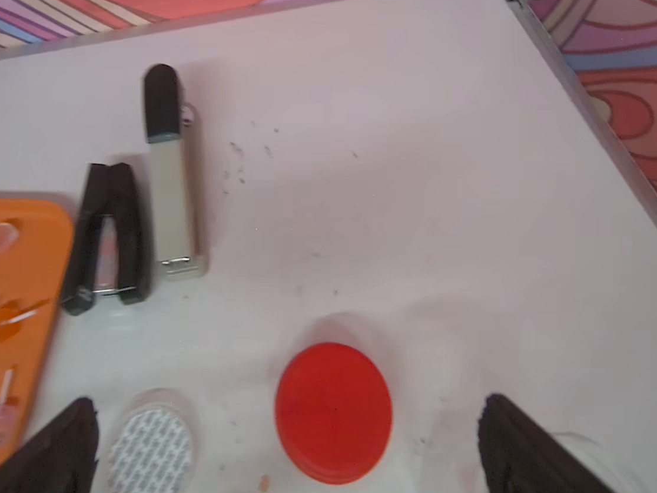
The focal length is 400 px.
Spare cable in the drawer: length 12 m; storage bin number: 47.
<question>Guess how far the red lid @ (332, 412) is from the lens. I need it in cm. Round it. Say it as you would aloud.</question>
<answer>Twenty-two centimetres</answer>
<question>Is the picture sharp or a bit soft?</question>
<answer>The picture is a bit soft and slightly blurry.</answer>
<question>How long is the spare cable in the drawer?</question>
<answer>The spare cable in the drawer is 12 m long.</answer>
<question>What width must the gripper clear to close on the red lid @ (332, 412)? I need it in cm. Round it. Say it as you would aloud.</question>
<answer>Seven centimetres</answer>
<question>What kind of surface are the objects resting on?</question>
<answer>A whitish, slightly marked flat surface</answer>
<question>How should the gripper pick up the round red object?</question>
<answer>Grip it gently by opposite sides</answer>
